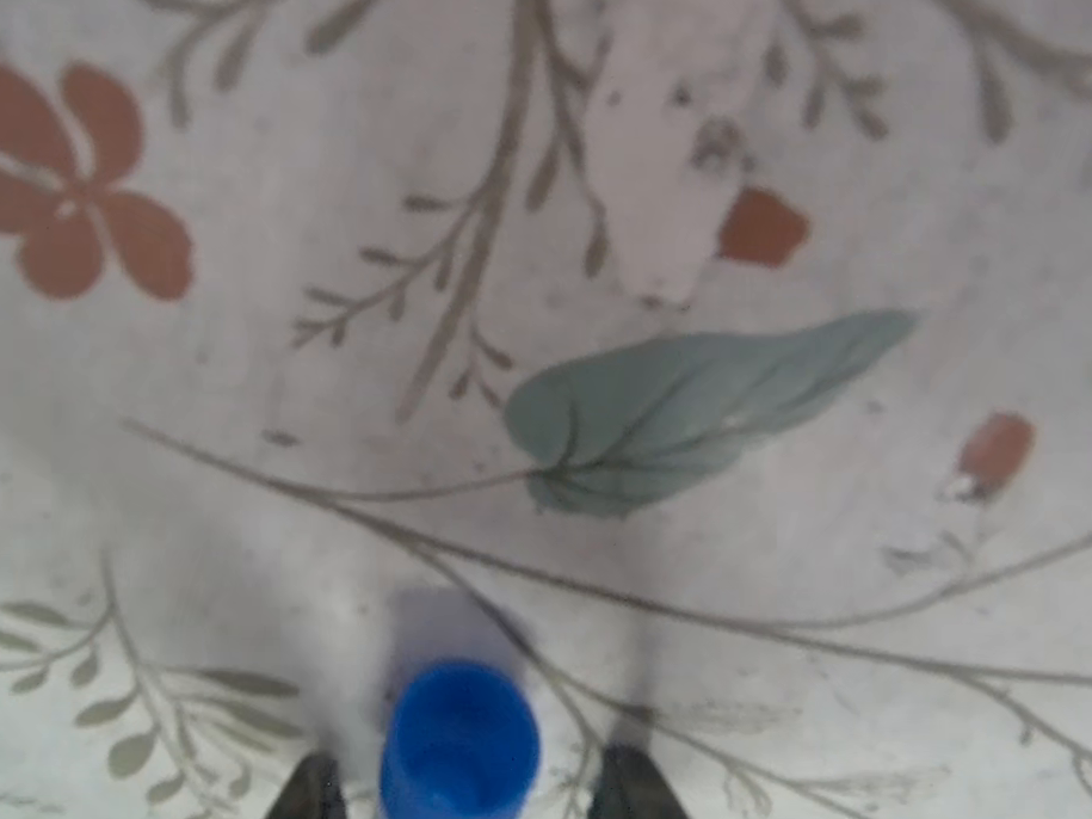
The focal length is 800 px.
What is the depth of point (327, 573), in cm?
7.9
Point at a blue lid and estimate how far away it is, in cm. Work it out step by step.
Pixel: (464, 733)
Edge pixels: (386, 740), (529, 788)
Size in pixels = √((529 - 386)² + (788 - 740)²) = 151 px
Actual size ≈ 1.5 cm
Depth = focal length × actual size / size in pixels = 800 × 1.5 / 151 = 7.9 cm
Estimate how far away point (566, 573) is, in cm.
7.8
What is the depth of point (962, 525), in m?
0.072
